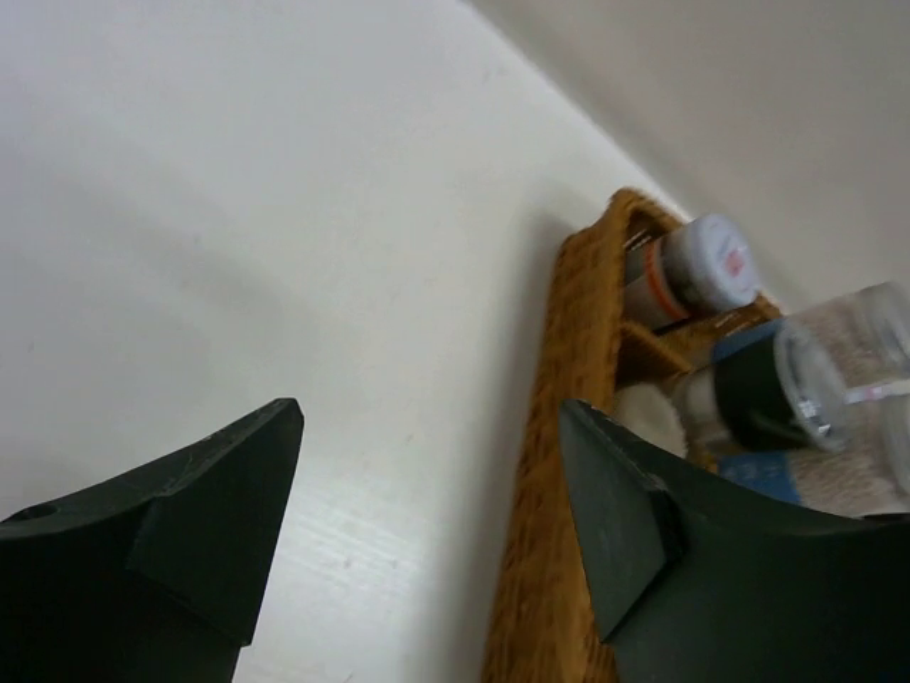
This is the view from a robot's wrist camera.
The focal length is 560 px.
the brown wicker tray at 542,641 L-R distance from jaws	4.7 centimeters right.
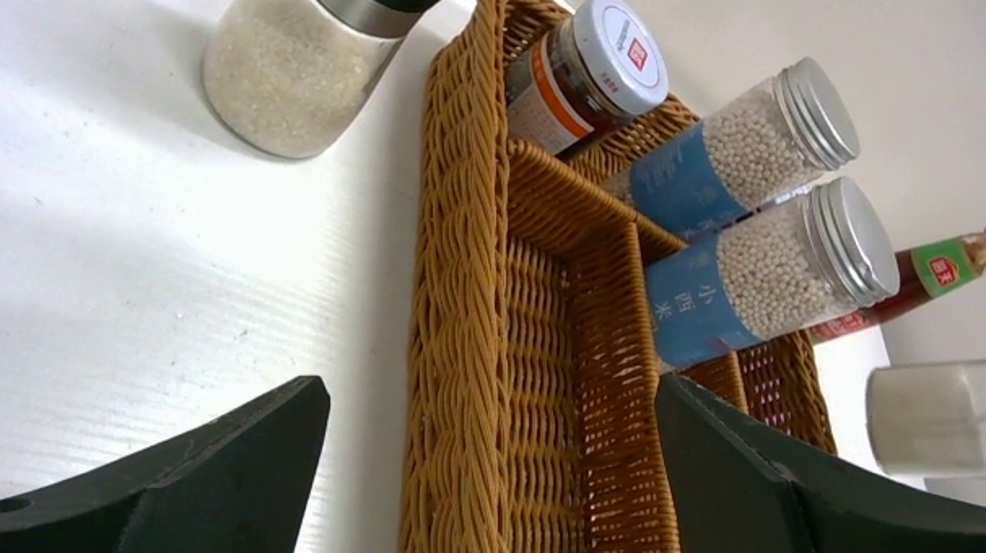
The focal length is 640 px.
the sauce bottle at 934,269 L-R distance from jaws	31.7 centimeters right.
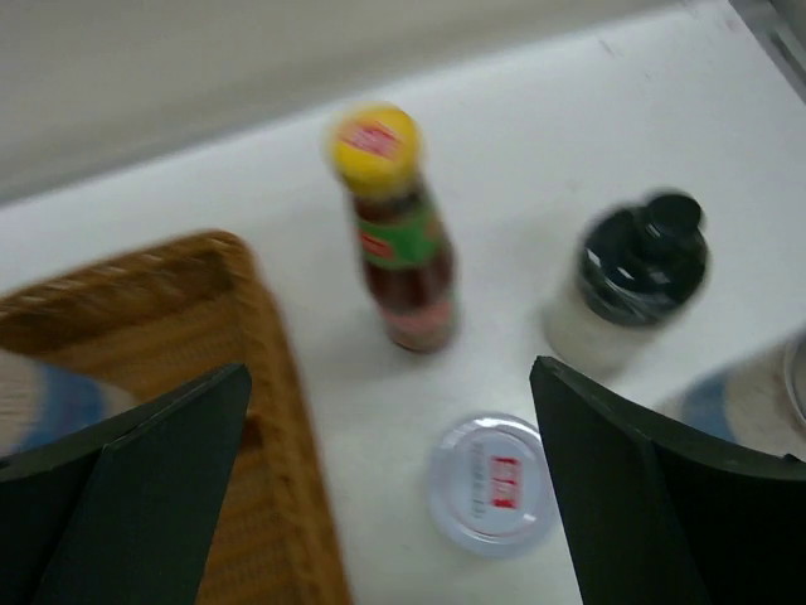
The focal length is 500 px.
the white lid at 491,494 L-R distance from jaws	4.3 centimeters right.
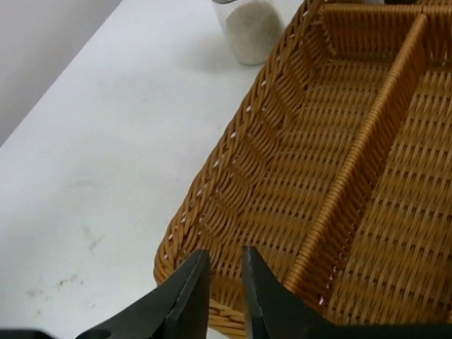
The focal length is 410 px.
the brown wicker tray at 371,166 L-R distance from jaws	10.0 centimeters right.
